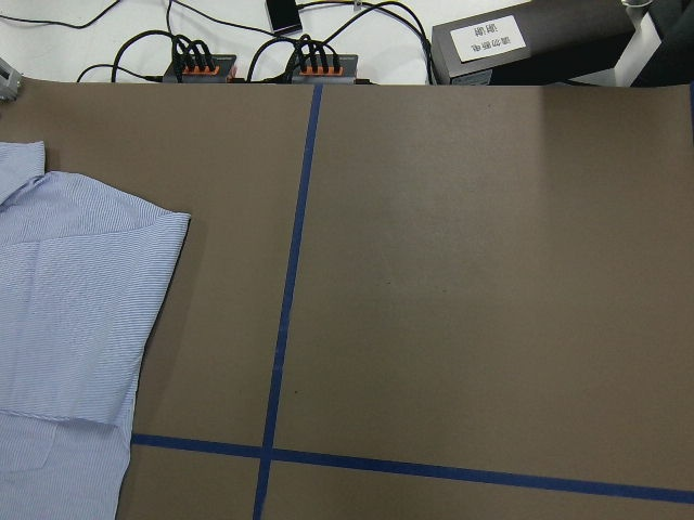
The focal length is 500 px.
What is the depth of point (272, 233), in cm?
52.9
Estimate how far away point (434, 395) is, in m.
0.462
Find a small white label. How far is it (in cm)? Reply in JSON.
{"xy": [495, 37], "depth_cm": 61.1}
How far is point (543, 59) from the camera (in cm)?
60.9
